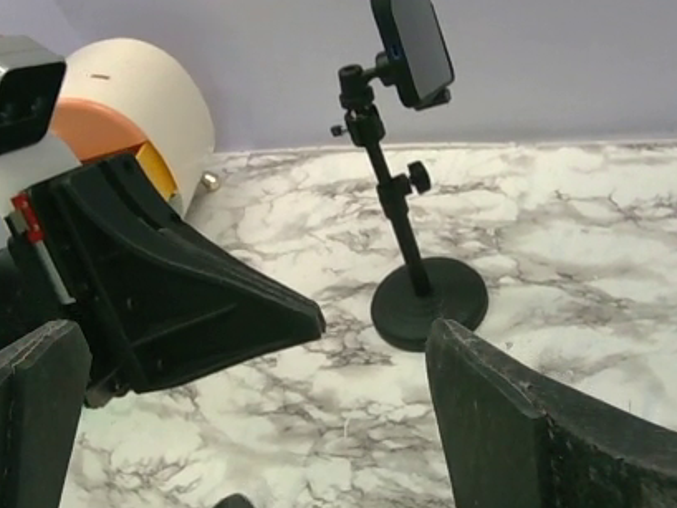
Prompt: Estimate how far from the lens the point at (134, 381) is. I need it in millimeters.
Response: 272

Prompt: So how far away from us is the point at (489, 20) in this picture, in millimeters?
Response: 705

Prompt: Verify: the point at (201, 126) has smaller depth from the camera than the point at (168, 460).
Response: no

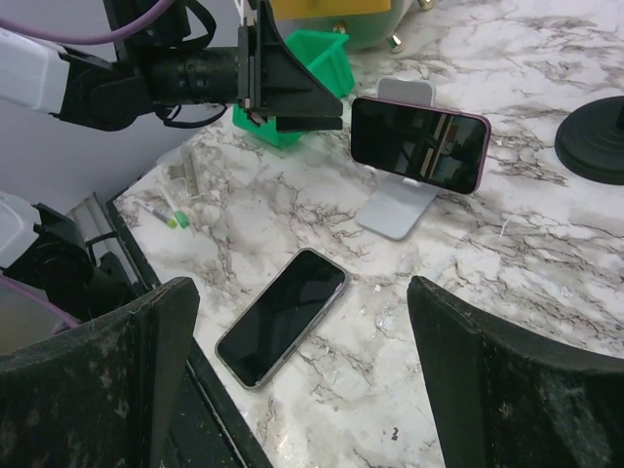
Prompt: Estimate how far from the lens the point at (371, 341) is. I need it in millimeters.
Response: 350

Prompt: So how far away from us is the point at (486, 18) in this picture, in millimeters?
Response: 588

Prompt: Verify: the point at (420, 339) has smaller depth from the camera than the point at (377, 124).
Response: yes

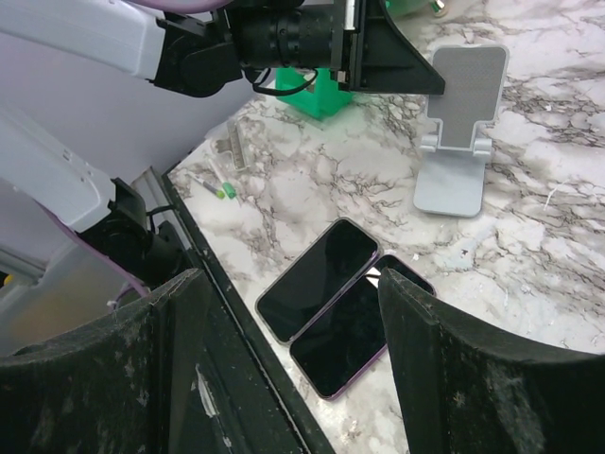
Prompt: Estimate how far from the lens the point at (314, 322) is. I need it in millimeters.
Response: 382

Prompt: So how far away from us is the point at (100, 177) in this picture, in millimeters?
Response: 421

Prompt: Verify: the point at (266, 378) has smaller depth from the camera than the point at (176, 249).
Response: yes

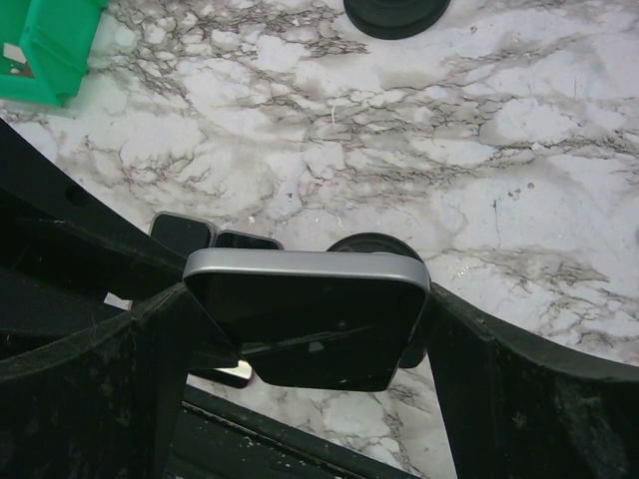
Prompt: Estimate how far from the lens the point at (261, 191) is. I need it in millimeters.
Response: 403

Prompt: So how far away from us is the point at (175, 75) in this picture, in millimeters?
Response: 447

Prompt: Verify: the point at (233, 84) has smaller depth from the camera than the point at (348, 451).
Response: no

